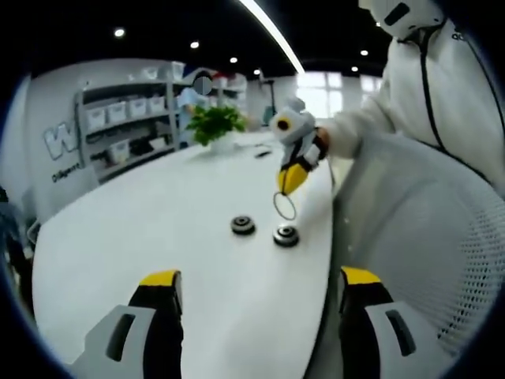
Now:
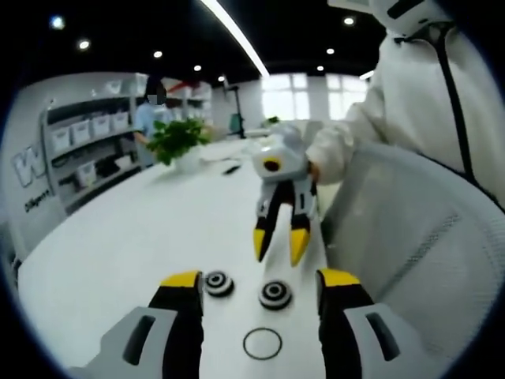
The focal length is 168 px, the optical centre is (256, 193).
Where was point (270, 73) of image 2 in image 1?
[305, 70]
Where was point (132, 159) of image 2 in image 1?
[166, 141]
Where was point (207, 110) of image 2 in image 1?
[242, 100]
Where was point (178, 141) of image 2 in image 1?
[216, 125]
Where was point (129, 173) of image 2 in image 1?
[163, 153]
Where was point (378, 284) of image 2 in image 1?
[368, 235]
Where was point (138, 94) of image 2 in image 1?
[175, 81]
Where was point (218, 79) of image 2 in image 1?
[254, 72]
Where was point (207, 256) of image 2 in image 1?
[236, 210]
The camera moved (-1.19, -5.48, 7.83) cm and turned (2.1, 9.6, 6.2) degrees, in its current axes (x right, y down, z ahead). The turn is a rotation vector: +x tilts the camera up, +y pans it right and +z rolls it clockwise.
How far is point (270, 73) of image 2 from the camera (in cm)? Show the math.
In image 1: (305, 70)
Lens distortion: too large to triangulate
Depth ≈ 401.9 cm
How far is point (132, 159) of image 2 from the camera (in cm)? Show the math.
In image 1: (166, 141)
Lens distortion: too large to triangulate
Depth ≈ 207.9 cm
